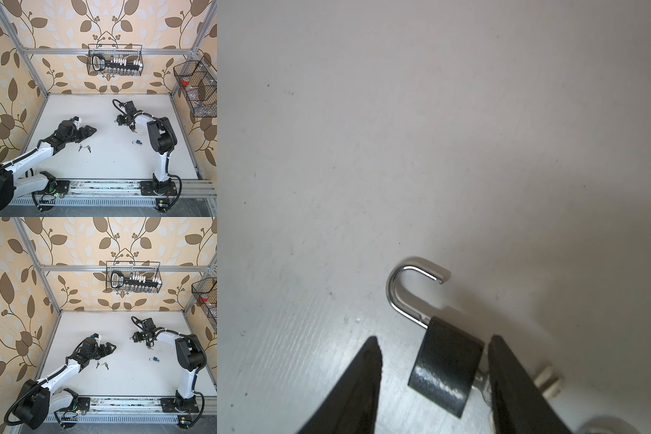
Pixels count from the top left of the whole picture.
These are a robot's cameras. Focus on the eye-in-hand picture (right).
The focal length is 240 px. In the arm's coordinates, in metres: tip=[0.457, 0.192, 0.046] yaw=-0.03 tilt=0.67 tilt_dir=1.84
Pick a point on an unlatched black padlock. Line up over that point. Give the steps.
Unlatched black padlock: pixel (446, 372)
Going straight down, the gripper lands at: (444, 329)
Offset right in the picture ≈ 0.001 m
Offset up in the picture ≈ -0.018 m
Picture right, in the arm's axes = (cos(yaw), sin(yaw)) = (cos(-0.03), sin(-0.03)) = (1.000, -0.030)
Picture up, in the arm's axes = (-sin(yaw), cos(yaw)) = (0.030, 1.000)
Move = offset right * picture right + offset up * picture up = 0.001 * (1.000, -0.030) + (-0.018) * (0.030, 1.000) = (0.000, -0.018) m
Goal = tip + move = (0.457, 0.192) + (0.000, -0.018) = (0.457, 0.174) m
Length of the move = sqrt(0.000^2 + (-0.018)^2) = 0.018 m
Lined up already (within 0.02 m)? 0.018 < 0.02, so yes
